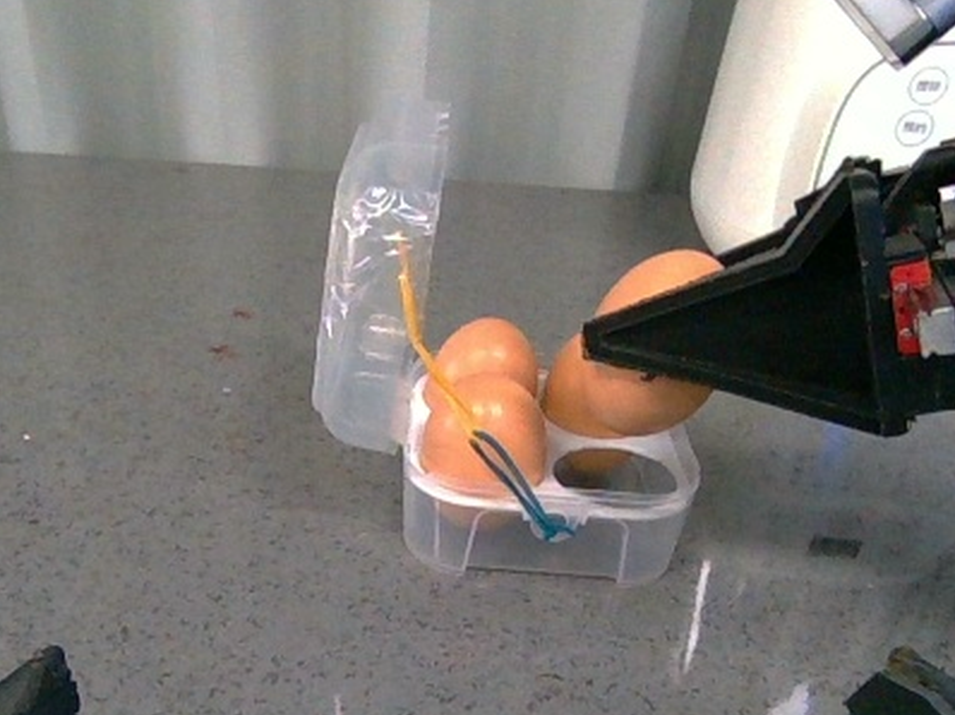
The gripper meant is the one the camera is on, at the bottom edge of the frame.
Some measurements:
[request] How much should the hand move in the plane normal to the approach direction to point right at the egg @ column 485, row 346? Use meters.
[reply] right by 0.029, down by 0.060
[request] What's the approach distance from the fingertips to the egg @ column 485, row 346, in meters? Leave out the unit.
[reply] 0.244
